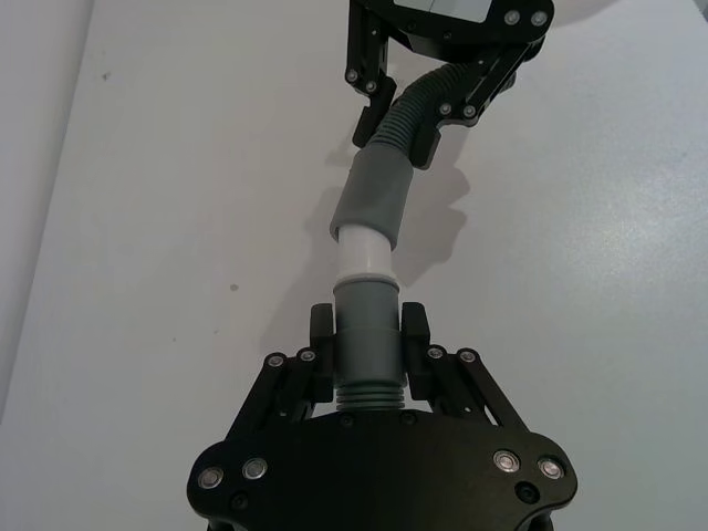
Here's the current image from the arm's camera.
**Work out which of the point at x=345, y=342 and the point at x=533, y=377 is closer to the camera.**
the point at x=345, y=342

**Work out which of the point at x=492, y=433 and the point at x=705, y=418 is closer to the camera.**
the point at x=492, y=433

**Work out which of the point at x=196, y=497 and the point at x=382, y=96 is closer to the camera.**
the point at x=196, y=497

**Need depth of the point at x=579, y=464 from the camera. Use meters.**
0.182 m

